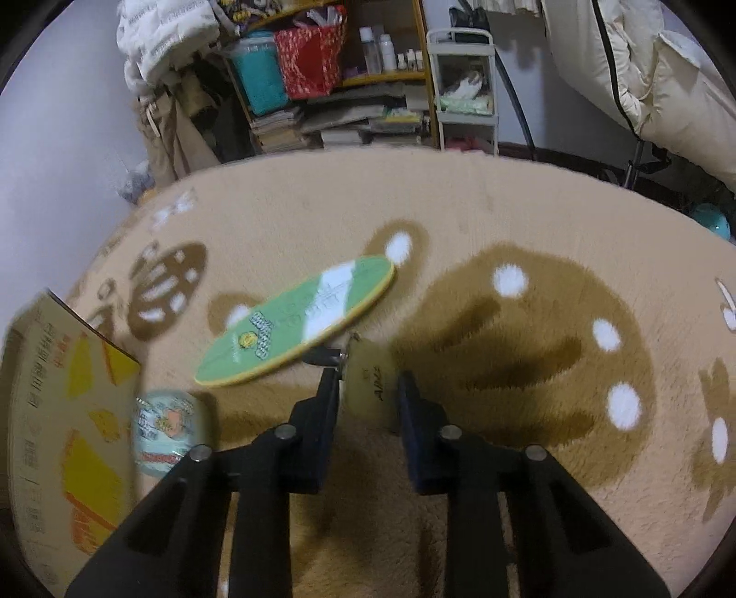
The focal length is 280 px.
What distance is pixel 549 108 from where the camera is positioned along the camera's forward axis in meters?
0.727

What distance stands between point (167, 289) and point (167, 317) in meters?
0.035

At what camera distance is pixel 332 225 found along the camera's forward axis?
219mm

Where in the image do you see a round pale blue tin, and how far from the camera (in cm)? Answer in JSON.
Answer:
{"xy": [168, 428], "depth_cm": 12.0}

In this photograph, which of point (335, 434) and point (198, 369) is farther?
point (198, 369)

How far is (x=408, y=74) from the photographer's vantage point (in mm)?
645

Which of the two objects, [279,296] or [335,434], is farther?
[279,296]

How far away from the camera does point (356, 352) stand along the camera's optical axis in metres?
0.121

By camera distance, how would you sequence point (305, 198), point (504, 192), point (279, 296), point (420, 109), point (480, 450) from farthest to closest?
point (420, 109) → point (305, 198) → point (504, 192) → point (279, 296) → point (480, 450)

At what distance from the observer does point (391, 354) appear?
0.149 meters

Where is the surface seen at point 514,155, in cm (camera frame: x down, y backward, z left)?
(-63.4, -95.6, -62.1)

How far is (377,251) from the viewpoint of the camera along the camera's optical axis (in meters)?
0.192

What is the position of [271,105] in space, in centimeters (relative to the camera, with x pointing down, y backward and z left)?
(-69.2, -75.9, 32.7)

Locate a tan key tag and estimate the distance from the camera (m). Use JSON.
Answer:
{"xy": [370, 391], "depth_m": 0.114}

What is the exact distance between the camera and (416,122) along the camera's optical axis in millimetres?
782

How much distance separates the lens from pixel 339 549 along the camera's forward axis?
0.319 ft

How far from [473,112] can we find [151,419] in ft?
3.051

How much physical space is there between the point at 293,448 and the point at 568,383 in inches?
5.27
